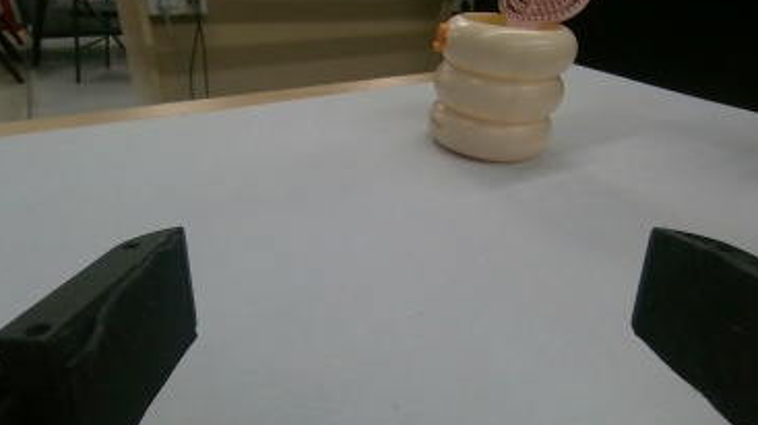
To slide the pink plastic vented hairbrush toward the centre of the photo, which side of it should you push on, left or right?
A) right B) left
A
Laying a cloth over one half of the frame, left or right, which half leaves the pink plastic vented hairbrush covered?
A) left B) right
B
